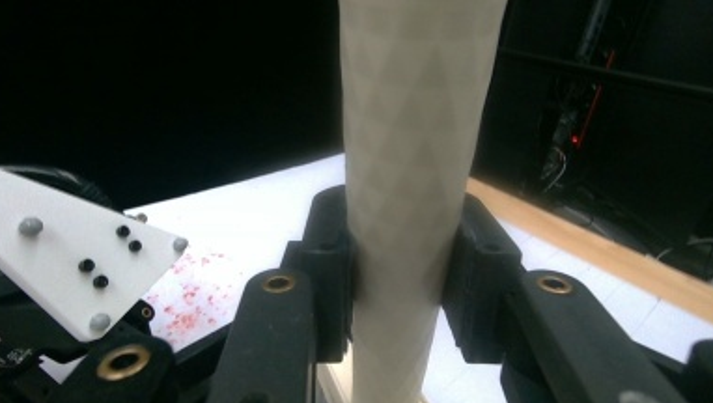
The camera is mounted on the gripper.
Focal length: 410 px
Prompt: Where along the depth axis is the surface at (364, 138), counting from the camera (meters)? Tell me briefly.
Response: Roughly 0.071 meters.

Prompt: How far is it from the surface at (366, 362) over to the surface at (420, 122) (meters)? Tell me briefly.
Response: Estimated: 0.065 meters.

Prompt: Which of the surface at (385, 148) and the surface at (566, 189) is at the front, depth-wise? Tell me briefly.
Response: The surface at (385, 148), I think.

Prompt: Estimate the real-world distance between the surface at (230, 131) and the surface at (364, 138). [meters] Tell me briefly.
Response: About 0.972 meters.

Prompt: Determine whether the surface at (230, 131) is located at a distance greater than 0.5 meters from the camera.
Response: yes

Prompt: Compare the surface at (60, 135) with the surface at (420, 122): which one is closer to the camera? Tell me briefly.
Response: The surface at (420, 122) is the nearer one.

